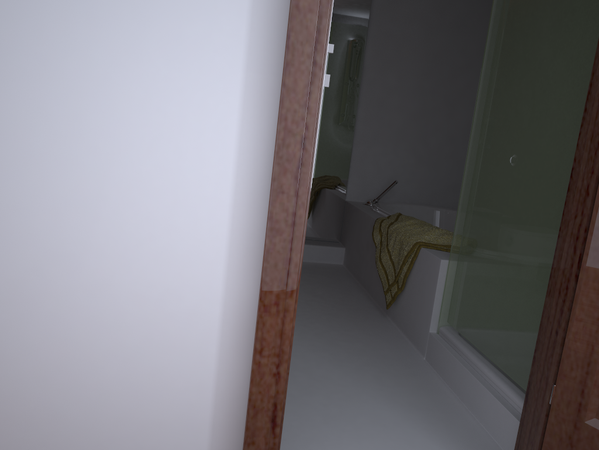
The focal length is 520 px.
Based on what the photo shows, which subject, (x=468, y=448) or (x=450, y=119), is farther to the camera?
(x=450, y=119)

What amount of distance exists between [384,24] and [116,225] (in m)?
3.13

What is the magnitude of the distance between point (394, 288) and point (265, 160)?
1.65 m

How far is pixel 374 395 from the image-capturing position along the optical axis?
6.23 feet

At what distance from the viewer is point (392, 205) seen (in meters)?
3.74

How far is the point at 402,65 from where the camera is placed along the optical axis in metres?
3.79

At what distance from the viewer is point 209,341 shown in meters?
1.20

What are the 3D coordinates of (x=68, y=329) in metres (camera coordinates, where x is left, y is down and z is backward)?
(0.51, 0.23, -1.15)

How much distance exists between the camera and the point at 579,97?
4.98 feet

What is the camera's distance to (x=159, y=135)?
1097mm

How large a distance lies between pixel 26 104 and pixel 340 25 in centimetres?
297

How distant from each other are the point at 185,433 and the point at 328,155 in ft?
9.22

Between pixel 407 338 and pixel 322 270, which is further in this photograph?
pixel 322 270

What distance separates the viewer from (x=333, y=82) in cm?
372

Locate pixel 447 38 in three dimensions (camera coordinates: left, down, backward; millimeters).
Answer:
(-1086, -1361, -3800)

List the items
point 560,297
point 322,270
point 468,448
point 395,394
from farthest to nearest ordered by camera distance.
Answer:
point 322,270 → point 395,394 → point 468,448 → point 560,297

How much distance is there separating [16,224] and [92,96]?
312 mm

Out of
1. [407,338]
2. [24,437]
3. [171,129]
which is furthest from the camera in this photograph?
[407,338]

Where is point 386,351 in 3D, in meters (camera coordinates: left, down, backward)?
(-0.39, 0.56, -2.31)

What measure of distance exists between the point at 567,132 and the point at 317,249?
2.36m

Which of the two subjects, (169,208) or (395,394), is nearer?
(169,208)

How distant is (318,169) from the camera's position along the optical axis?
150 inches

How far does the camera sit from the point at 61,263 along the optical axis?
1.12m
